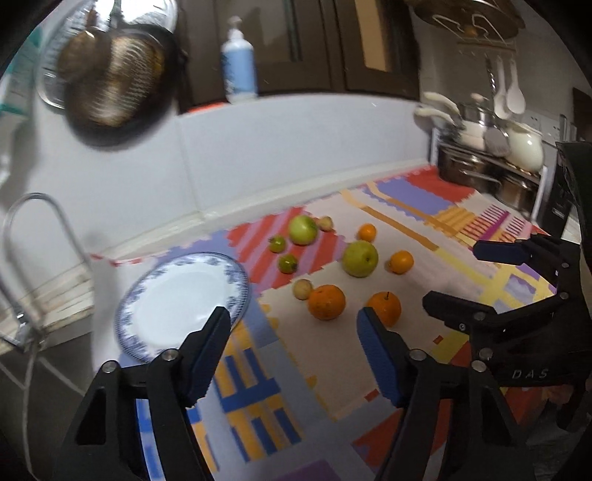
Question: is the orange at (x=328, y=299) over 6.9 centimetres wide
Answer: Nope.

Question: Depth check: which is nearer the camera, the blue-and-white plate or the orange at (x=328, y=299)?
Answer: The orange.

